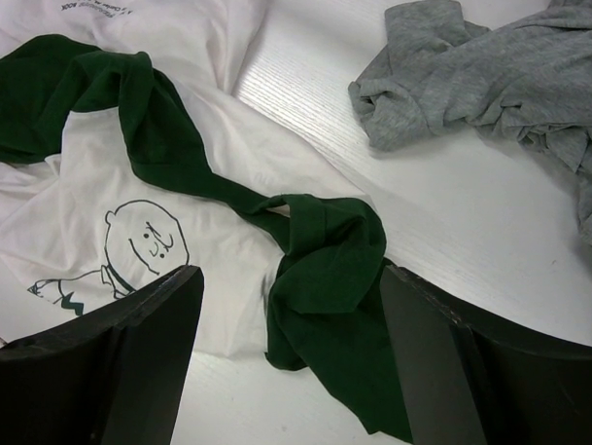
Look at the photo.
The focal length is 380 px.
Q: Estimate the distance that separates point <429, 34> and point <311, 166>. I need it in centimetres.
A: distance from point <429, 34> to point <311, 166> is roughly 16.8 cm
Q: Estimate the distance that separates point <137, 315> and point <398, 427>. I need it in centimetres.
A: distance from point <137, 315> to point <398, 427> is roughly 30.5 cm
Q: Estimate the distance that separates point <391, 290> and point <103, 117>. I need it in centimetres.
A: distance from point <391, 290> to point <103, 117> is roughly 31.1 cm
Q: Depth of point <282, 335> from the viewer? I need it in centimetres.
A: The z-distance from the camera to point <282, 335> is 31.8 cm.
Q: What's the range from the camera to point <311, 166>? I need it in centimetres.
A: The distance from the camera to point <311, 166> is 34.2 cm.
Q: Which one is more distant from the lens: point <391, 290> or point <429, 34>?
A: Between point <391, 290> and point <429, 34>, the greater distance from the camera belongs to point <429, 34>.
